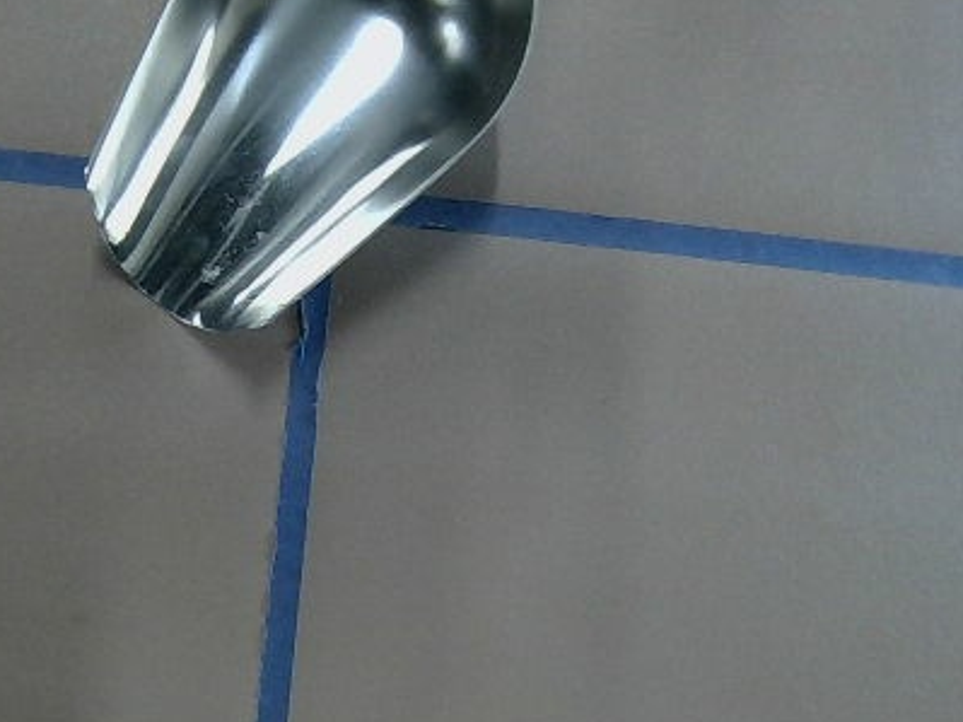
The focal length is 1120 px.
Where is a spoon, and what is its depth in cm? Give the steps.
Position in the image: (312, 76)
Opposite edges: (156, 32), (438, 173)
Apparent size = sqrt((438 - 156)**2 + (173 - 32)**2) = 315 px
True size ~ 9.2 cm
Distance = focal length * true size / apparent size = 1120 * 9.2 / 315 = 32.7 cm
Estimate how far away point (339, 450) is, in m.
0.354
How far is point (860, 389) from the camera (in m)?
0.363
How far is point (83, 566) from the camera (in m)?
0.350
